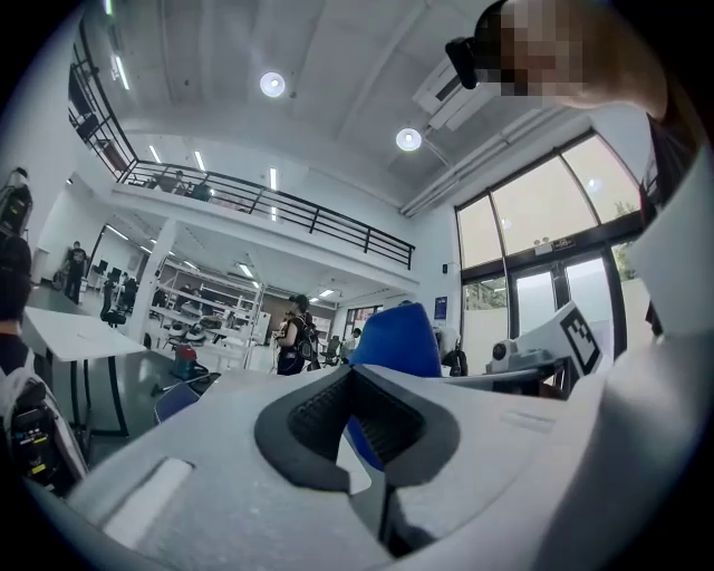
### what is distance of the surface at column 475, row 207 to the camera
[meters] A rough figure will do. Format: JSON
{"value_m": 3.3}

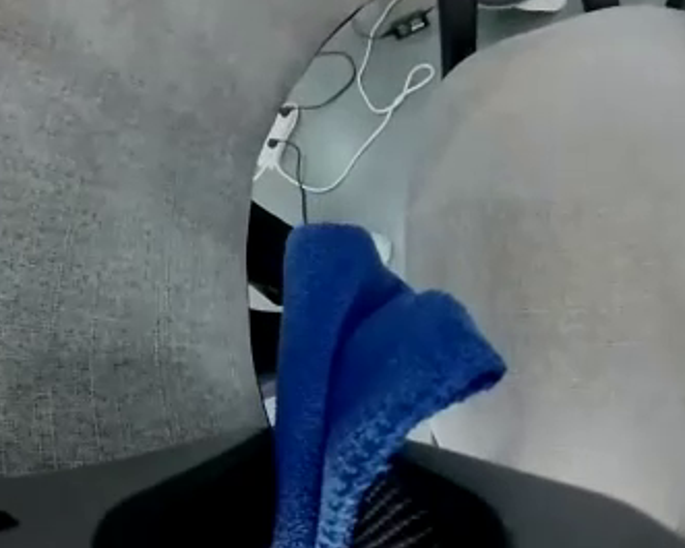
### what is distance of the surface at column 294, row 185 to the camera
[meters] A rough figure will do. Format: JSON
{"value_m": 0.9}

